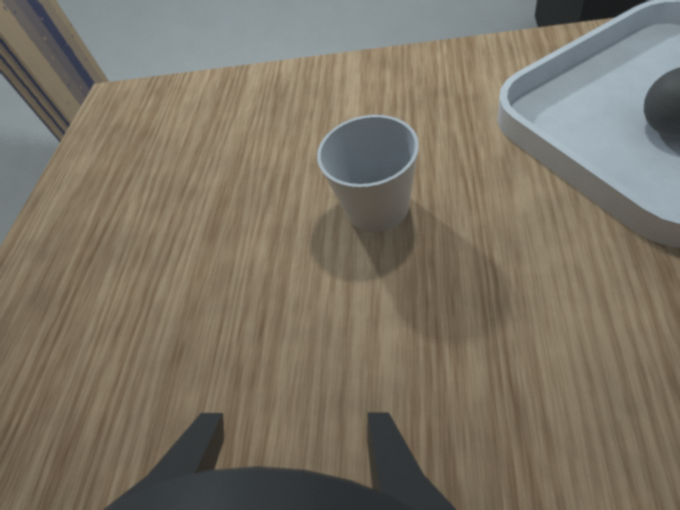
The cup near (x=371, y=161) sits forty-eight centimetres from the camera.
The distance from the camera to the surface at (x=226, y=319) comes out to forty-four centimetres.
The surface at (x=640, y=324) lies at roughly thirty-seven centimetres from the camera.
